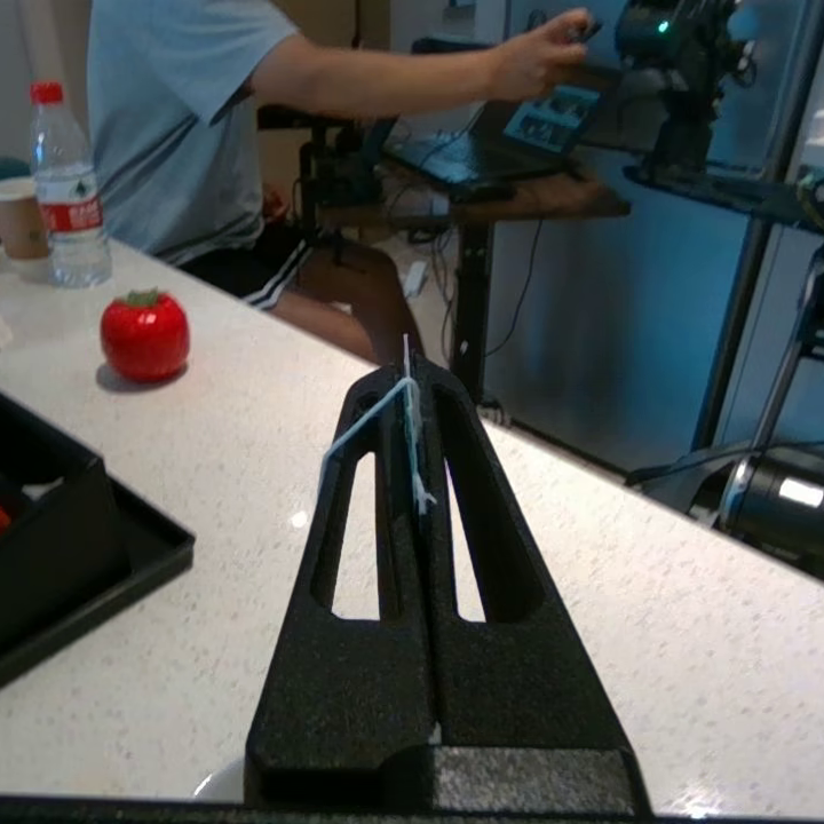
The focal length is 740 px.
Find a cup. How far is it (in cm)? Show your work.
Location: (7, 196)
Edge pixels: (6, 179), (24, 259)
Size in the image = √((24 − 6)² + (259 − 179)²) = 82 px
Actual size ≈ 9.5 cm
Depth = focal length × actual size ÷ size in the image = 740 × 9.5 ÷ 82 = 85.7 cm
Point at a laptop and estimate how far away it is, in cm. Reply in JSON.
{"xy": [516, 144], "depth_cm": 144.4}
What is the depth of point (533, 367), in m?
1.90
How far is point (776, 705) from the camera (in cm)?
34.5
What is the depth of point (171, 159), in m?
1.28
